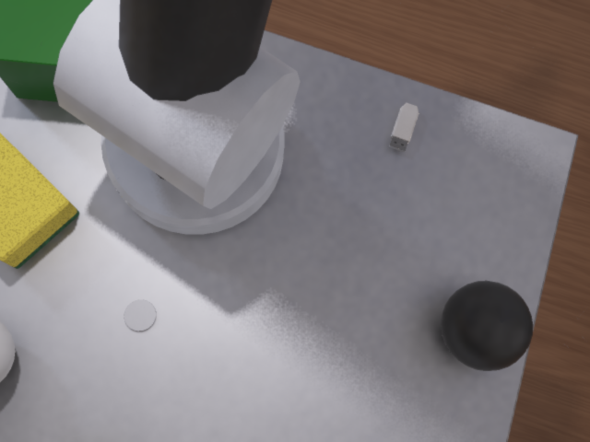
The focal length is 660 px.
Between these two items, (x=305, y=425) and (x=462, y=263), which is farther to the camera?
(x=462, y=263)

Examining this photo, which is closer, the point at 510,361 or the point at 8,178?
the point at 510,361

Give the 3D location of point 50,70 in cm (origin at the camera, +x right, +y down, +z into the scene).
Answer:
(-18.2, -11.2, 50.1)

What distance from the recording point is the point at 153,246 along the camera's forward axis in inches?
20.81

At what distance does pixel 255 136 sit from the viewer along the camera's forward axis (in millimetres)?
435

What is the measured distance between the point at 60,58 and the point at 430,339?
0.333 m

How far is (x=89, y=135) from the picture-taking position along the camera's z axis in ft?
1.804

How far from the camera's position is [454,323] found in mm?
473

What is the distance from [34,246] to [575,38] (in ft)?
4.591

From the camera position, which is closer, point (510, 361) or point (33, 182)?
point (510, 361)

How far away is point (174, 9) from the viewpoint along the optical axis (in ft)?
1.097

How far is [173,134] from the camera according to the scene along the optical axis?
39.5 centimetres

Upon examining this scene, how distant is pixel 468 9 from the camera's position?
5.029 ft

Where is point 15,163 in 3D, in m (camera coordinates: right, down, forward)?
(-0.209, -0.043, 0.506)

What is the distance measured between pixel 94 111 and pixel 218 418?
239 mm

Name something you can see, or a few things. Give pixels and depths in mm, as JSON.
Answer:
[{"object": "plug", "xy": [404, 127], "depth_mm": 556}, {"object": "coin", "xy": [140, 315], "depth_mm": 512}, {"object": "ball", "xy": [487, 325], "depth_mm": 458}]

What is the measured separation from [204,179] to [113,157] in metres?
0.139

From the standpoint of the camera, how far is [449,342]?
0.480 metres
